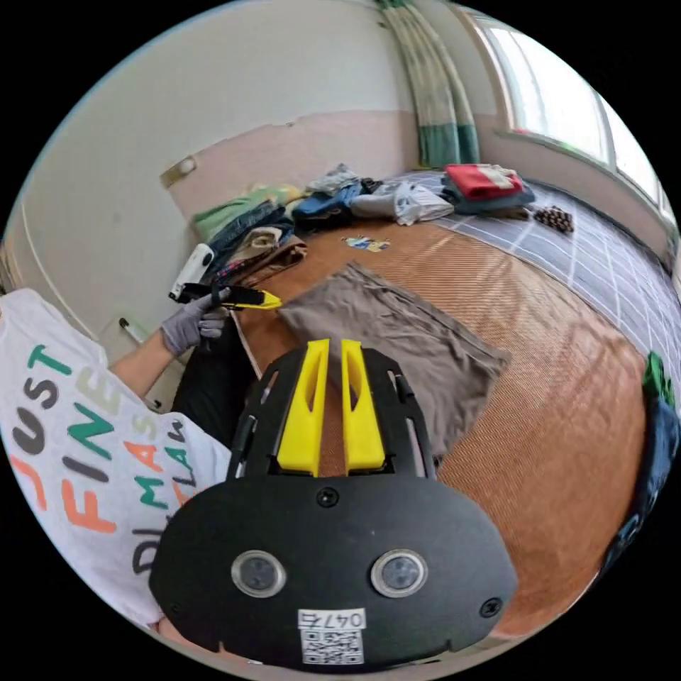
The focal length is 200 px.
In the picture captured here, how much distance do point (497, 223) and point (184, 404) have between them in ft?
4.718

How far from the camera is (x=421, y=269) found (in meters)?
0.569

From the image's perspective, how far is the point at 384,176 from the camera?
1.615 metres

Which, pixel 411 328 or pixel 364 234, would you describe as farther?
pixel 364 234

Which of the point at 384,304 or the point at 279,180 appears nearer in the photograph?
the point at 384,304

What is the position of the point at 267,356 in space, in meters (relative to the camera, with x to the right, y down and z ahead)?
(-0.201, 0.022, 0.511)

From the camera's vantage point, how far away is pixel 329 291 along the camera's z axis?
1.948 ft

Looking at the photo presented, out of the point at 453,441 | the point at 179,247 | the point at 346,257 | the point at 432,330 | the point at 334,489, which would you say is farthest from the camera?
the point at 179,247

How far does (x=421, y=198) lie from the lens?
0.768m

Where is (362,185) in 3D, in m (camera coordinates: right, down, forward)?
(0.129, -1.067, 1.060)

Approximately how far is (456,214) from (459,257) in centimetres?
40.4

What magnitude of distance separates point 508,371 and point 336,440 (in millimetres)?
382

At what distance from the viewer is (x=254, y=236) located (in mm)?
661

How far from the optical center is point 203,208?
0.992m

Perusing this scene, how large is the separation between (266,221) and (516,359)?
92.8 cm

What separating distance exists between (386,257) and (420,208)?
385 millimetres

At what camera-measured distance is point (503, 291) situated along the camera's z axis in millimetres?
449

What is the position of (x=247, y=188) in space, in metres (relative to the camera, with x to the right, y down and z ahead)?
(-0.688, -1.151, 1.075)

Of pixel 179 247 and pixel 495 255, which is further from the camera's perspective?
pixel 179 247

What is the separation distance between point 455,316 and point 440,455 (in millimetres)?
324

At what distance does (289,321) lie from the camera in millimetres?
544

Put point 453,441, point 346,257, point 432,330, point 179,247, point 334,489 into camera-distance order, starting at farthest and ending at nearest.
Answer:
point 179,247 > point 346,257 > point 432,330 > point 453,441 > point 334,489

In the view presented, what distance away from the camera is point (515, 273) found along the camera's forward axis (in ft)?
1.546
